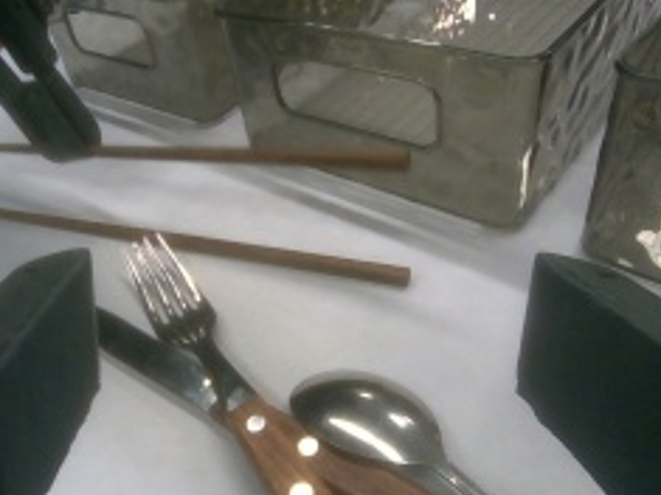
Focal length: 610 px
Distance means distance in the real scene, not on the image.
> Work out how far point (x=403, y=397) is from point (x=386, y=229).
3 inches
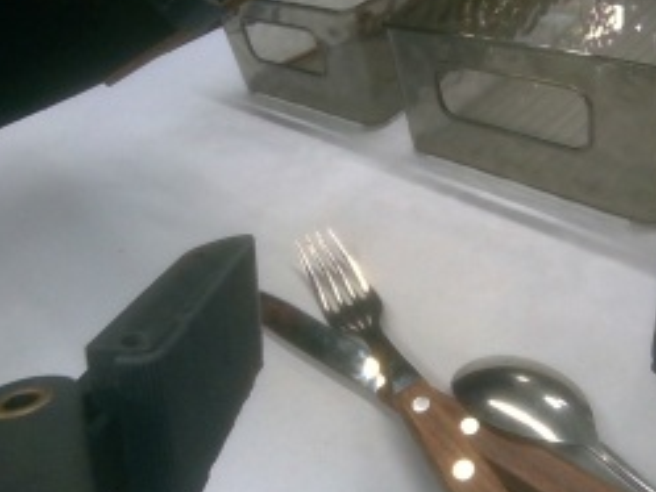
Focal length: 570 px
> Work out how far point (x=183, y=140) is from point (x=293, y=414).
10 inches
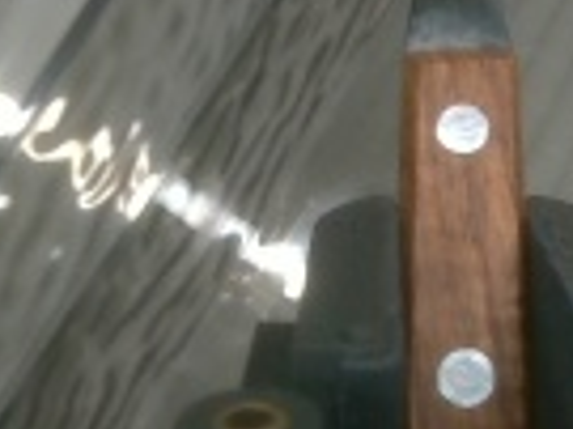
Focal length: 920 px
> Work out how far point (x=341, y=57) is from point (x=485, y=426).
6 inches
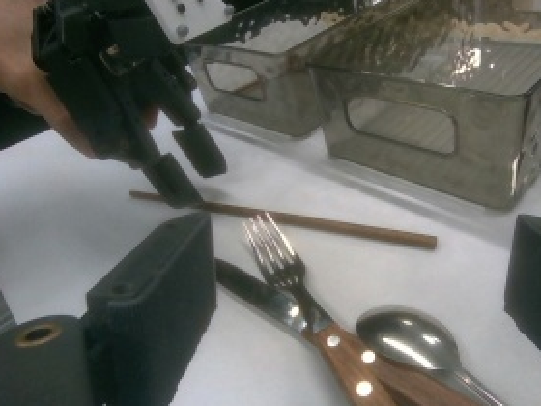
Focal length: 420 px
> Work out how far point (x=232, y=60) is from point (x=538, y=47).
12 inches
